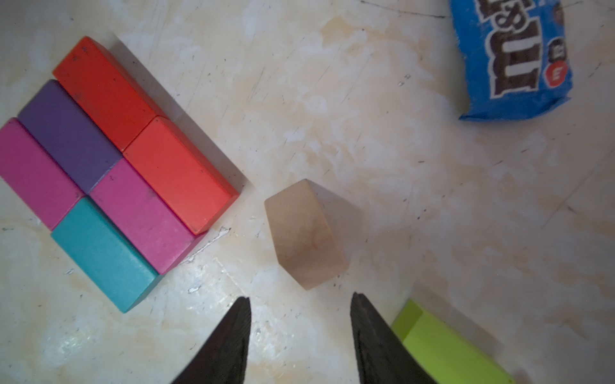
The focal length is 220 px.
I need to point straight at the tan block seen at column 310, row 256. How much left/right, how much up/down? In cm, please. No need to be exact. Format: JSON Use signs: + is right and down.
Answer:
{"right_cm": 0, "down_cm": -1}
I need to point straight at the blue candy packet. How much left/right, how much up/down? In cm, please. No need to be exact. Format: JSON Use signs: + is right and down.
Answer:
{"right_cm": 11, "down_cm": -10}
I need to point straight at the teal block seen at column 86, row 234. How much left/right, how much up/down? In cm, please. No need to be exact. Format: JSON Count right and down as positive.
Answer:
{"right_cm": -12, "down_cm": -1}
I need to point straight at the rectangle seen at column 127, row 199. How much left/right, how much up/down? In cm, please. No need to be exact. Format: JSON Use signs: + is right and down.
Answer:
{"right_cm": -10, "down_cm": -3}
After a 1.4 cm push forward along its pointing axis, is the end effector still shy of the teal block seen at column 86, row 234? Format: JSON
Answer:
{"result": true}
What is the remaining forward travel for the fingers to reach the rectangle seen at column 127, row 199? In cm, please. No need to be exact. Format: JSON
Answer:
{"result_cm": 4}
